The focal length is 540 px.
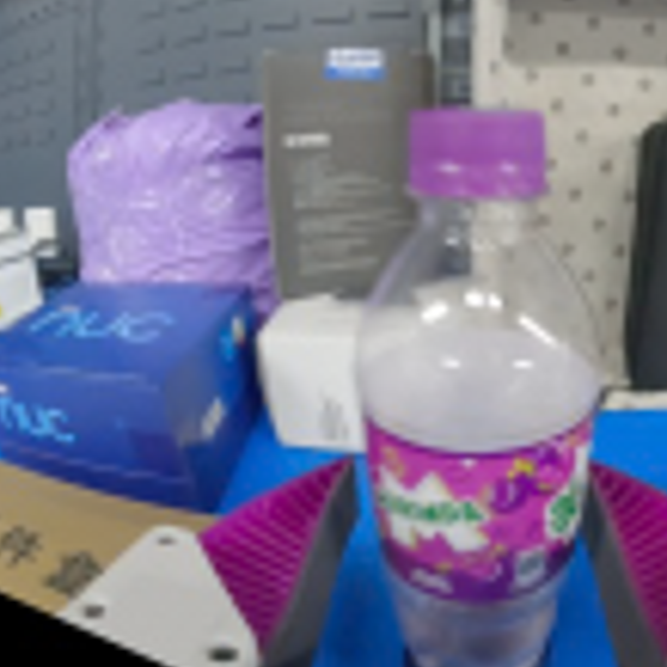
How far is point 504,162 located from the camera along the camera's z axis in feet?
0.318

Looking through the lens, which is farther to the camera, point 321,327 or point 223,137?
point 223,137

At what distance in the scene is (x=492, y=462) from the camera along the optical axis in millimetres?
105

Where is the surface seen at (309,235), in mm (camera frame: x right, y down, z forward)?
(-20, -75, 414)

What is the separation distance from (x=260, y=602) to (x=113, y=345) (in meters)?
0.278

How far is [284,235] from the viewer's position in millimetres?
412

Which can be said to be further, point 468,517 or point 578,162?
point 578,162

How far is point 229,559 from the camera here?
0.359ft

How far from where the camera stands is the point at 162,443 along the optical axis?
0.305m

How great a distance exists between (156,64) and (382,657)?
0.733 m

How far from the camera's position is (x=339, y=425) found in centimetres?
38.6

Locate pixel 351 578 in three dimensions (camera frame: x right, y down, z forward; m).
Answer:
(0.003, 0.139, 0.282)

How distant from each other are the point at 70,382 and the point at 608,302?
0.422 metres

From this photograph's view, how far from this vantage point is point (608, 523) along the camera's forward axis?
11.3cm

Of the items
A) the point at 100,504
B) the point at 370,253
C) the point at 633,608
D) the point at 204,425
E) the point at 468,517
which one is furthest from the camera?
the point at 370,253

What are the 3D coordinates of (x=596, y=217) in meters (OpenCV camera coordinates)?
(0.214, -0.093, 0.395)

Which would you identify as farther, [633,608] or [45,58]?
[45,58]

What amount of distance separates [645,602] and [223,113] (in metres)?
0.459

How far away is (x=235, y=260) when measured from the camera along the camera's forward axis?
45.6 centimetres

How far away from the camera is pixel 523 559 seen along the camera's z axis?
0.396 ft

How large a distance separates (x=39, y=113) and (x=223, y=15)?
1.343ft

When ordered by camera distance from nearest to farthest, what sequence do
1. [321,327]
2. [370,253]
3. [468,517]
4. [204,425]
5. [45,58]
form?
[468,517]
[204,425]
[321,327]
[370,253]
[45,58]

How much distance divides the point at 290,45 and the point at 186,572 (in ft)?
2.070
